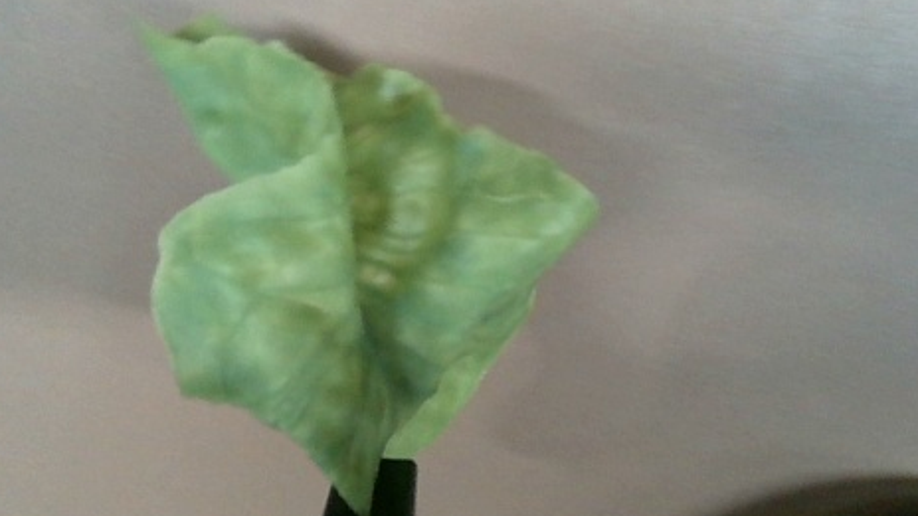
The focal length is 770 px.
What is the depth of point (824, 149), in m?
0.207
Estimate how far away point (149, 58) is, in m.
0.208
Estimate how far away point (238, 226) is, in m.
0.131
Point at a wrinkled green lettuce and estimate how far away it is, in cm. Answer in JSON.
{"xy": [341, 293], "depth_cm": 13.5}
